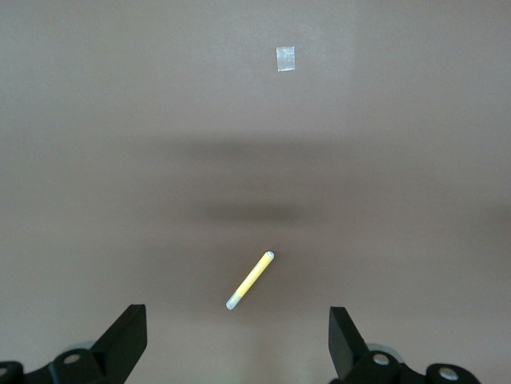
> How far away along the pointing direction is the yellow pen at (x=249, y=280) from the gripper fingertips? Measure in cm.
35.3 cm
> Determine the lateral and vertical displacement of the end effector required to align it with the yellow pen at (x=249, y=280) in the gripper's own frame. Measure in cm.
left: 0.5 cm / down: 11.3 cm
